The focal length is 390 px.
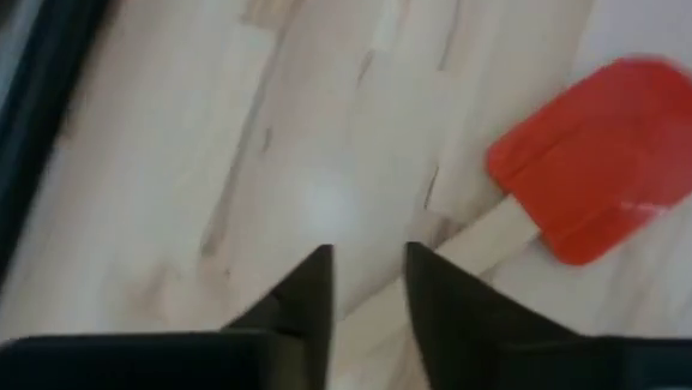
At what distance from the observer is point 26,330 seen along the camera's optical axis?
7.61 inches

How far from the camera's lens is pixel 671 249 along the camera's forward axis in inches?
6.31

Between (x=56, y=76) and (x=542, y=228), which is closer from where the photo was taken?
(x=542, y=228)

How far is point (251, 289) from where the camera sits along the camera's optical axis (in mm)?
181

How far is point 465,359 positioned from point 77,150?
211 millimetres

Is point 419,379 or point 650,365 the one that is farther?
point 419,379

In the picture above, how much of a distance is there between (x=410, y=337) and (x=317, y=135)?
100 millimetres

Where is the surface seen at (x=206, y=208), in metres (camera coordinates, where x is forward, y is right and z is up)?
(0.186, -0.067, -0.006)

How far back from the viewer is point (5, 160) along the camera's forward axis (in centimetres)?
18.5

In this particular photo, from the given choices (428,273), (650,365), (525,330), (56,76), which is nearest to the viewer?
(650,365)

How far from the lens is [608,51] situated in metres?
0.17

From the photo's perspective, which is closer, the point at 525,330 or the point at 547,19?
the point at 525,330

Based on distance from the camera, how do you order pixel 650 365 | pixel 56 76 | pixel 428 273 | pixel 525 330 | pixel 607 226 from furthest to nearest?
pixel 56 76, pixel 607 226, pixel 428 273, pixel 525 330, pixel 650 365

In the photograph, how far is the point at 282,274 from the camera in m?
0.18

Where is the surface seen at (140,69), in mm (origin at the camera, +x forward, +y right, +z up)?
(195, -105, 64)

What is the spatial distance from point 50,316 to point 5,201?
6.2cm

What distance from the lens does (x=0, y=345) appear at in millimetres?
194

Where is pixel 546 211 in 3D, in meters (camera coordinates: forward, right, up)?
(0.161, 0.083, -0.007)

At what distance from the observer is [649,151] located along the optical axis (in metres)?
0.16

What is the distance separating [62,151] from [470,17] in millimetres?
213

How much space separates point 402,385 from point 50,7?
24.4cm

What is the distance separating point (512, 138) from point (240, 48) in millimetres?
134

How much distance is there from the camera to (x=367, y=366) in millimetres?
172
